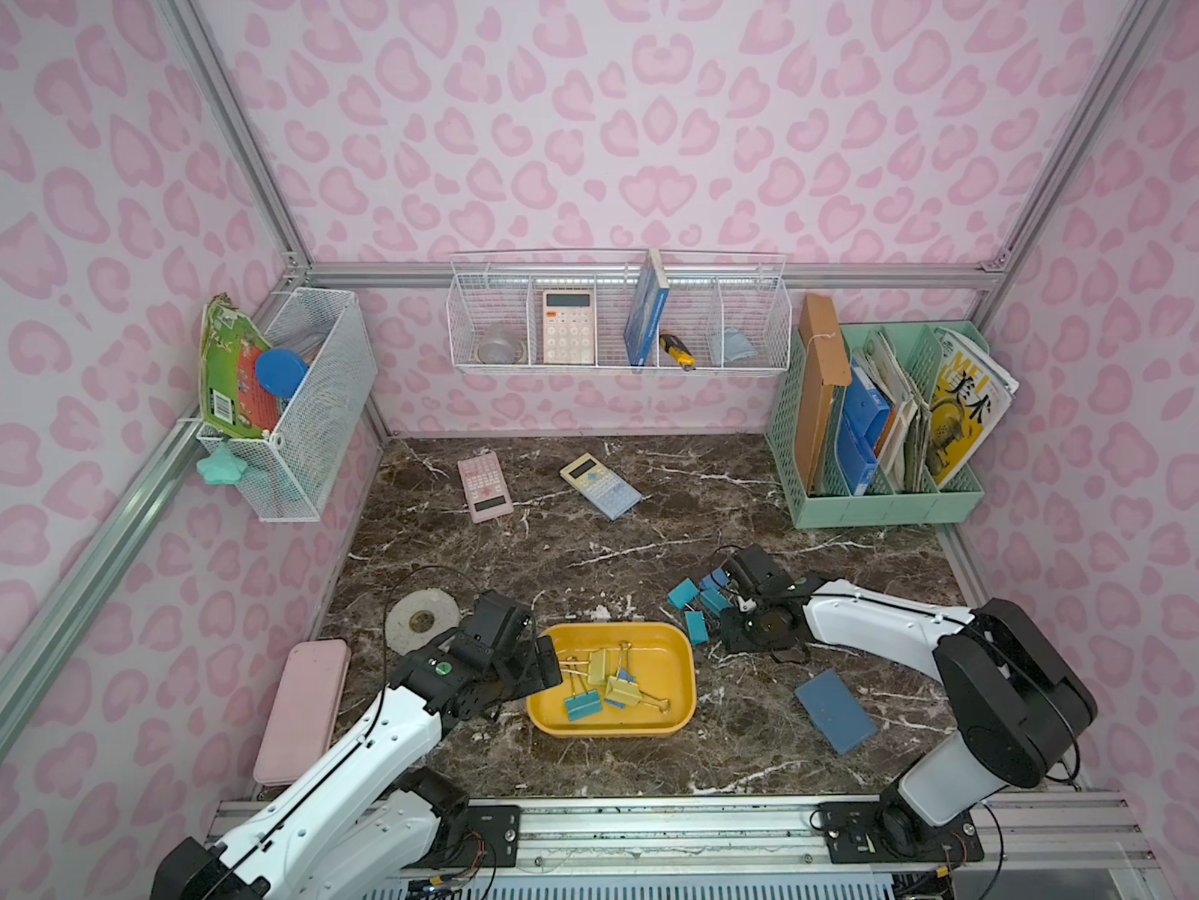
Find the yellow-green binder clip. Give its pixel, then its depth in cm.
(596, 667), 88.4 cm
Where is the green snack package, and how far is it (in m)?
(234, 401), 0.711 m
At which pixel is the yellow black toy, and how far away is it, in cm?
(679, 352), 95.1 cm
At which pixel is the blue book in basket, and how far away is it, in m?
(645, 316), 0.905 m
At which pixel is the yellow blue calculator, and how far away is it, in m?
(587, 472), 1.147 m
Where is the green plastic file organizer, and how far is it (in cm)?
(869, 425), 97.7 cm
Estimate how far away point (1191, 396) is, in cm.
68.4
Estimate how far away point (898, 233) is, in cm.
93.9
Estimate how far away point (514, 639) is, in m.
0.651
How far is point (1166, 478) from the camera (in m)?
0.721
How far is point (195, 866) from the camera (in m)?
0.403
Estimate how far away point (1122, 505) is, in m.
0.780
